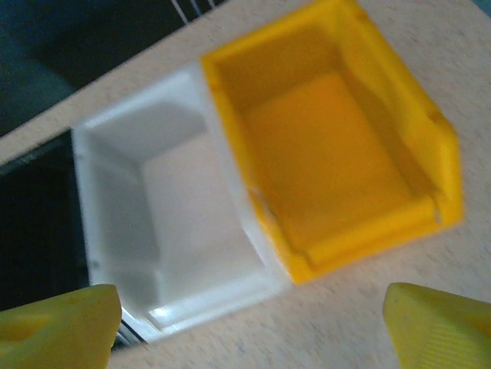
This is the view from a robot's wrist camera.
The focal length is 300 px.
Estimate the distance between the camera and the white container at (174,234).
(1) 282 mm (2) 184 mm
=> (1) 282 mm
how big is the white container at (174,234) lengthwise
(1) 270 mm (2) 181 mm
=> (2) 181 mm
